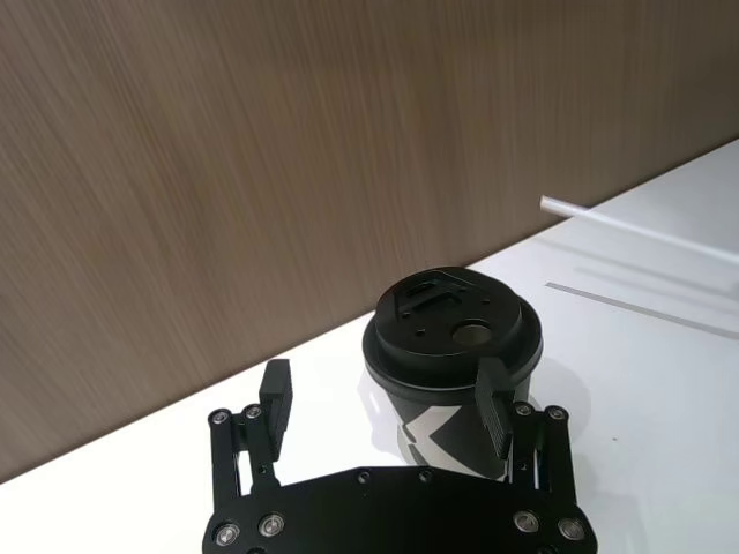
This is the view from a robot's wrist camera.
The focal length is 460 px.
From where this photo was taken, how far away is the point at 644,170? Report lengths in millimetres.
The point at 644,170 appears at a camera distance of 543 millimetres.
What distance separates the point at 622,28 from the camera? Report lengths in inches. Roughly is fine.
The estimated depth of the point at 622,28 from the camera is 17 inches.
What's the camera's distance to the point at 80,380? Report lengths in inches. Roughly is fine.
Seen from the camera, the point at 80,380 lies at a depth of 14 inches.
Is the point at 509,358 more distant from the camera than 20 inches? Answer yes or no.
no
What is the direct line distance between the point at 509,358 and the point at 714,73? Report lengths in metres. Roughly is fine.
The straight-line distance between the point at 509,358 and the point at 714,73 is 0.55 metres.
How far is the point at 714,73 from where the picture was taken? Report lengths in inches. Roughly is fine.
The point at 714,73 sits 21 inches from the camera.
